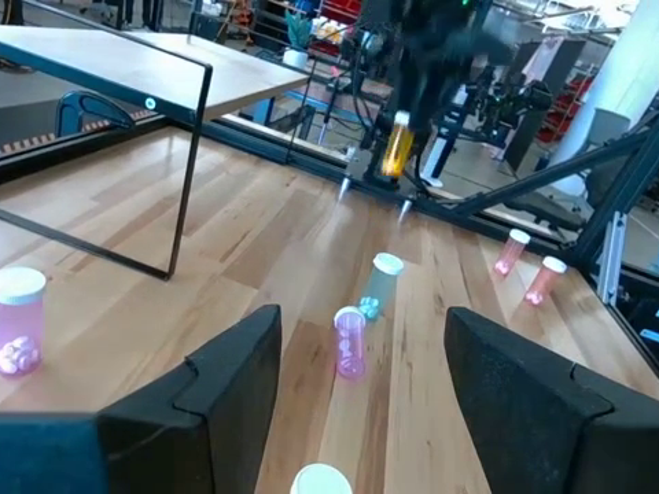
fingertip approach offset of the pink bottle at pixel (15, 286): 5 inches.
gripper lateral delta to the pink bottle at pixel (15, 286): Left 7 inches.
